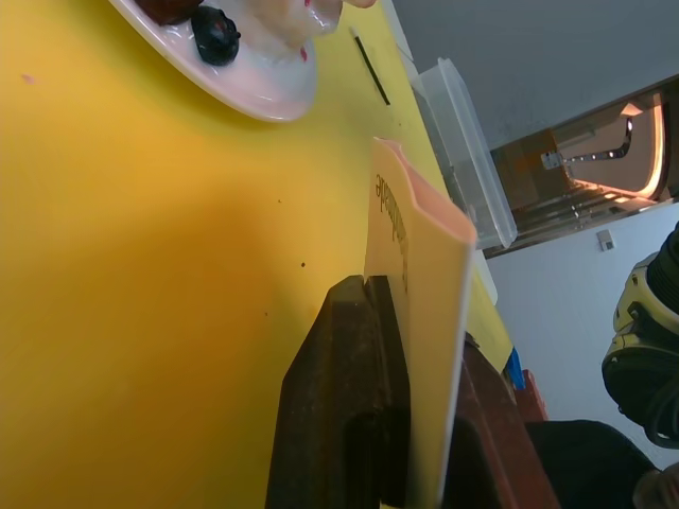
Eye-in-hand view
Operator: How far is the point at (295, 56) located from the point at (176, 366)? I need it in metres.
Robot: About 0.118 m
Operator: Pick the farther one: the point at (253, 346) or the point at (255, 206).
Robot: The point at (255, 206)
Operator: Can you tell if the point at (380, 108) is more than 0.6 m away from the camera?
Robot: No
